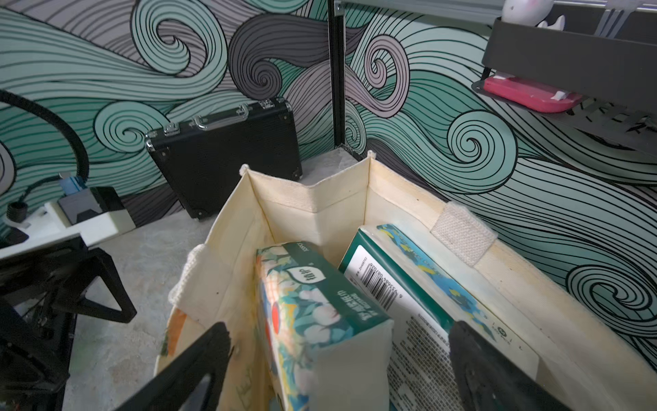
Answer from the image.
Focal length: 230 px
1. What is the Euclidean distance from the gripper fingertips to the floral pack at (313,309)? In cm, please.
5.1
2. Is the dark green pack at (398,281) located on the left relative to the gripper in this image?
no
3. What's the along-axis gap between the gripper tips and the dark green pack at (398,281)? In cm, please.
6.8
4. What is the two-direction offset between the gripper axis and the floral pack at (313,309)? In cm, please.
left: 1.4 and down: 3.1
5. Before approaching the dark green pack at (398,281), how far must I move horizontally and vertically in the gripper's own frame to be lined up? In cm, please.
right: 4.6 and down: 3.8
